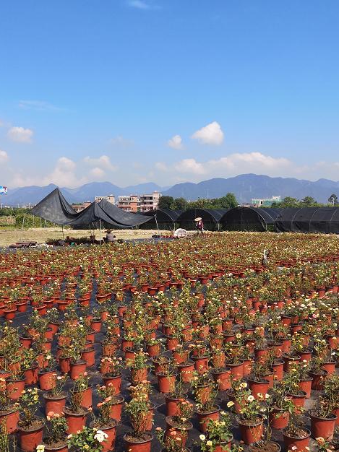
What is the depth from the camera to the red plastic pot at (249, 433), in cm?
424.6
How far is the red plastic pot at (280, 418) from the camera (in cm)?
448.8
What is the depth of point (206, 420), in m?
4.484
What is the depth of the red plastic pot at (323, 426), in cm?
429.3
